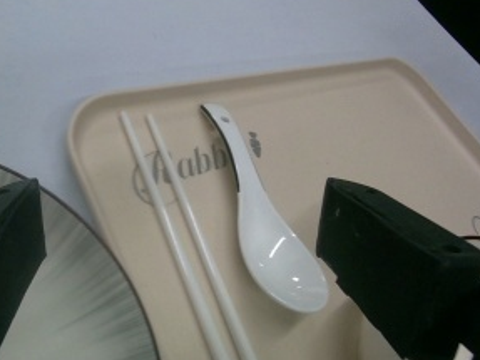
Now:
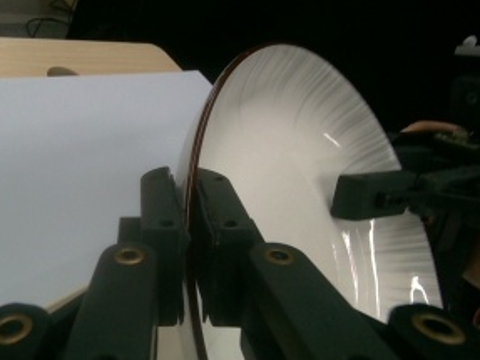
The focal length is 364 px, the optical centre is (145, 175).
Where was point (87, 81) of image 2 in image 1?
out of view
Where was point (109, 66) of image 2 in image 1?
out of view
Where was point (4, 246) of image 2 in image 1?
[207, 32]
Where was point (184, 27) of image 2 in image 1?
out of view
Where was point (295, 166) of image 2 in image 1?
out of view
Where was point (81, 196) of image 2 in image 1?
[263, 13]
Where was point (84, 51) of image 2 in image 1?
out of view
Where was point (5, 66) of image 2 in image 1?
out of view
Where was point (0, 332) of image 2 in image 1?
on the gripper
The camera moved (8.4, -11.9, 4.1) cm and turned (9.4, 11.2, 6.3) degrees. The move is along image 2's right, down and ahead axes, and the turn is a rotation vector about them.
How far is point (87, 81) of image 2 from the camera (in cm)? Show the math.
In image 1: out of view, so can't triangulate
Estimated depth ≈ 45.6 cm
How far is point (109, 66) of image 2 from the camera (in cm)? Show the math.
In image 1: out of view, so can't triangulate
Estimated depth ≈ 54.9 cm
